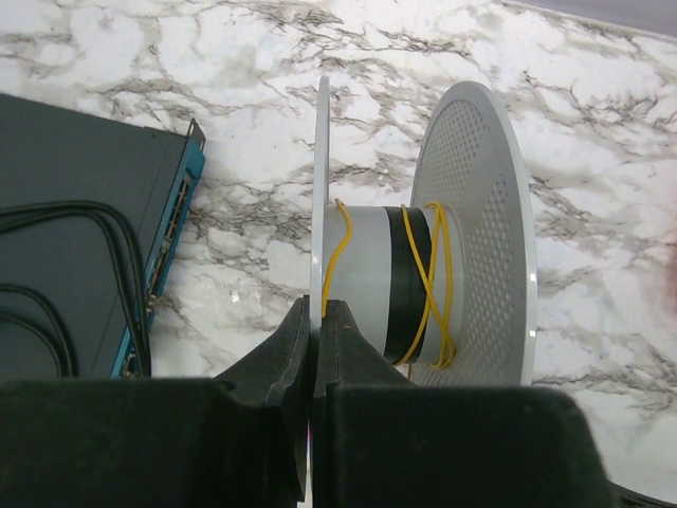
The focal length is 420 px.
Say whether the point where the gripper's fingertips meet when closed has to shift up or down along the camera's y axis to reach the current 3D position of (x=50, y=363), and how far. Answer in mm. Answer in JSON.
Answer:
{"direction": "down", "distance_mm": 66}

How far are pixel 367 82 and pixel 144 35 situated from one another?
0.796 ft

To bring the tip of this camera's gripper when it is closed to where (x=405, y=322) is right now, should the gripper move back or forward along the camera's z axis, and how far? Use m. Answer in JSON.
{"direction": "forward", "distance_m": 0.028}

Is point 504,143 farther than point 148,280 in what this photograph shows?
No

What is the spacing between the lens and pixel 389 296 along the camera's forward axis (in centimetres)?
17.5

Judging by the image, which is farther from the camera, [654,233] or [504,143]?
[654,233]

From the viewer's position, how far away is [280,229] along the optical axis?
405 mm

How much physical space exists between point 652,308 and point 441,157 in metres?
0.345

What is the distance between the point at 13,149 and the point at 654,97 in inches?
25.29

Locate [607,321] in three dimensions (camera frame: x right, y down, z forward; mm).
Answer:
(262, 61, 403)

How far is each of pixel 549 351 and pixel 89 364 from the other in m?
0.410

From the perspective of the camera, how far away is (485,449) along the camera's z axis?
0.106 ft

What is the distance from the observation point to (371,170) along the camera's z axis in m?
0.419

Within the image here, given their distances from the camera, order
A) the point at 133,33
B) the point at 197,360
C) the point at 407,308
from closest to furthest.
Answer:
the point at 407,308 < the point at 197,360 < the point at 133,33

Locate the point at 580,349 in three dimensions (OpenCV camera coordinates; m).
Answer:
(0.231, 0.088, 0.397)

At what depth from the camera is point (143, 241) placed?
1.162 ft

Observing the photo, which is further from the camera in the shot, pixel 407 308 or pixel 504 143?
pixel 407 308

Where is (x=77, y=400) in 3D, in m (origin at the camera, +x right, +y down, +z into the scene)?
(-0.022, 0.012, 0.034)

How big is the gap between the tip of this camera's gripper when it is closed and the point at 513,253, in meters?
0.067

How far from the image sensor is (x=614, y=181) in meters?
0.428

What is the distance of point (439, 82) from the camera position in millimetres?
440

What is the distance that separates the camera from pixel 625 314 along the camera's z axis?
1.327ft

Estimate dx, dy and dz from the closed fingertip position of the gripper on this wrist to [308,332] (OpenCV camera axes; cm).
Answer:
(-0.2, 0.1, -4.0)

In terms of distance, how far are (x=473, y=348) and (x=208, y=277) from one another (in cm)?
29.5

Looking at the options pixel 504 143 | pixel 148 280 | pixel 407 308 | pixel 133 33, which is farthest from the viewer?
pixel 133 33

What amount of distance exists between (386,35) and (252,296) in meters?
0.314

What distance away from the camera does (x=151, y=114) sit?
0.420 metres
